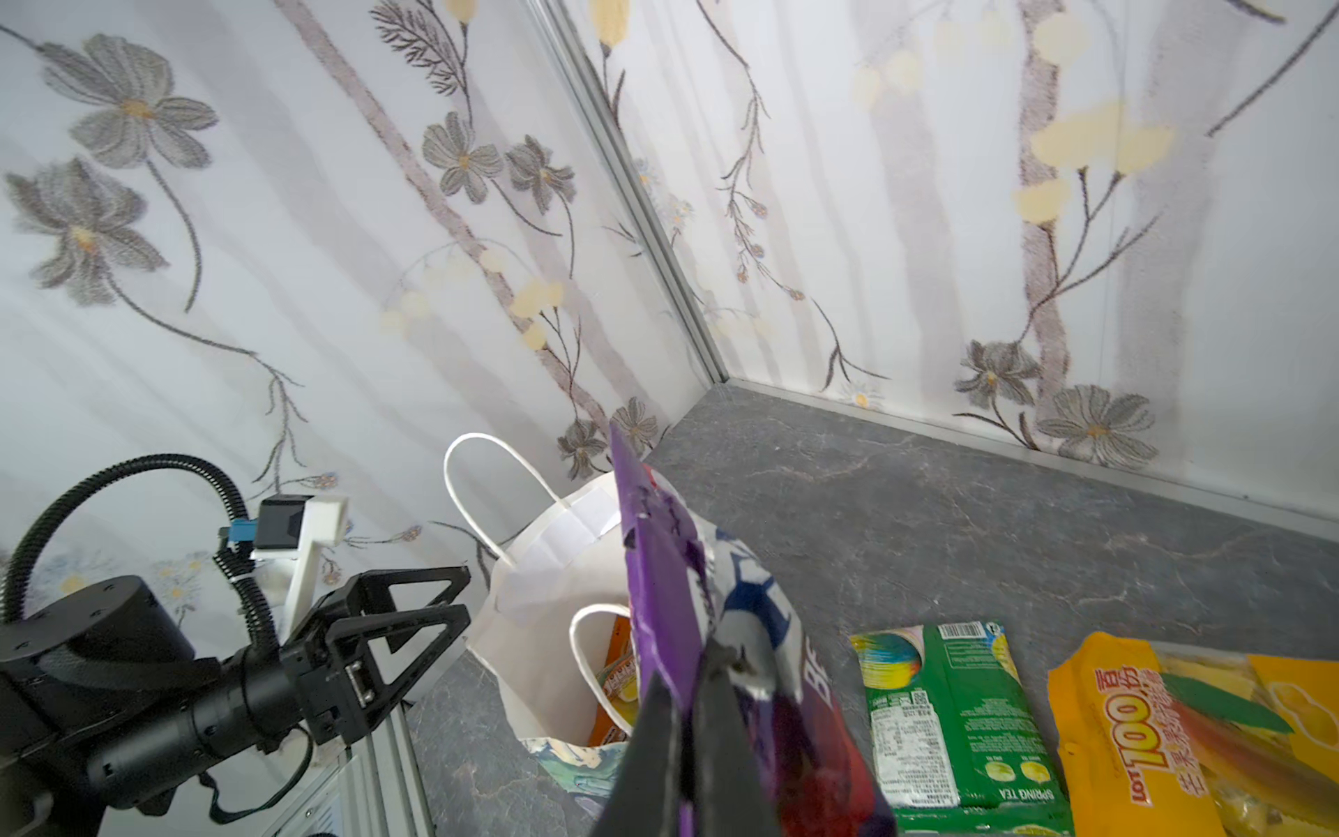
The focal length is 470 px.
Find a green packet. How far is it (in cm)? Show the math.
Position in the image: (964, 771)
Endpoints: (874, 752), (1032, 721)
Apparent span = √((1032 - 874)² + (752 - 721)²) = 161 px
True span ≈ 12.3 cm
Distance from the camera = focal length × true span / apparent span = 470 × 12.3 / 161 = 35.9 cm
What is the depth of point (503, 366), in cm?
72.0
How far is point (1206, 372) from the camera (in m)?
0.418
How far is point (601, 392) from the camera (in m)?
0.835
